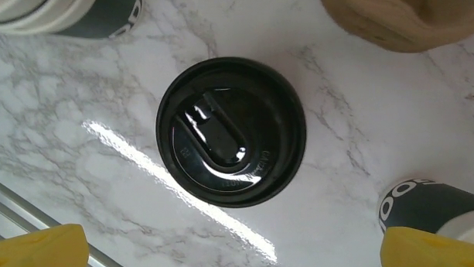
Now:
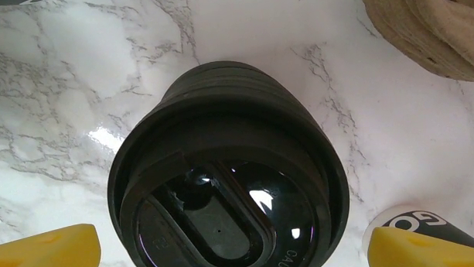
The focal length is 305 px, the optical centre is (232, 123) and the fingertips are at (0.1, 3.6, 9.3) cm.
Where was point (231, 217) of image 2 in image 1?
[225, 128]
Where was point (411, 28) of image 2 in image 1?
[352, 15]
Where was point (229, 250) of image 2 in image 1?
[225, 152]
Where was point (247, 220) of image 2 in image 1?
[235, 129]
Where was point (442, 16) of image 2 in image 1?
[359, 1]
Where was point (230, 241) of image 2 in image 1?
[226, 145]
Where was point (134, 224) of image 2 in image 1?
[169, 136]
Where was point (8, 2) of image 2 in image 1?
[101, 35]
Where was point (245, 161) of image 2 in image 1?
[228, 87]
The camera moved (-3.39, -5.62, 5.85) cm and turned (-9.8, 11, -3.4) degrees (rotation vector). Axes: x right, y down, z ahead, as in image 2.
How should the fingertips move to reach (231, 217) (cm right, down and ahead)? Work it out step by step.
Same point in image 1: (225, 128)
Lens distortion: small
With the camera's turn undone = (225, 128) rotated by (9.8, -11, 3.4) degrees = (166, 73)
Parallax in y = 73 − 217 = -144 px
Pixels from centre = 73 − 123 = -50 px
Depth = (focal length × move down − pixels from centre × move ahead) ÷ parallax = (305 × (-5.62) − (-50) × 5.85) ÷ (-144) = (-1714.1 − (-292.5)) ÷ (-144) = -1421.6 ÷ (-144) = 9.9 cm
Right of the camera = (x − centre x) × depth ÷ focal length = (231 − 232) × 9.9 ÷ 305 = 0.0 cm
Down from the camera = (y − centre y) × depth ÷ focal length = (217 − 123) × 9.9 ÷ 305 = 3.1 cm
From the fingertips = (right, down, depth) − fingertips = (0.0, 3.1, 9.9) − (0.1, 3.6, 9.3) = (-0.1, -0.5, 0.6) cm
Between the fingers? maybe
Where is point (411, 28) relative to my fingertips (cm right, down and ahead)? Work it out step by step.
Same point in image 1: (352, 15)
Lens distortion: small
With the camera's turn undone = (352, 15) rotated by (9.8, -11, 3.4) degrees = (302, -34)
Parallax in x = 302 − 411 = -109 px
Pixels from centre = 302 − 232 = 70 px
Depth = (focal length × move right − pixels from centre × move ahead) ÷ parallax = (305 × (-3.39) − 70 × 5.85) ÷ (-109) = (-1033.95 − 409.5) ÷ (-109) = -1443.45 ÷ (-109) = 13.2 cm
Right of the camera = (x − centre x) × depth ÷ focal length = (411 − 232) × 13.2 ÷ 305 = 7.7 cm
Down from the camera = (y − centre y) × depth ÷ focal length = (28 − 123) × 13.2 ÷ 305 = -4.1 cm
From the fingertips = (right, down, depth) − fingertips = (7.7, -4.1, 13.2) − (0.1, 3.6, 9.3) = (7.6, -7.7, 3.9) cm
Between the fingers? no
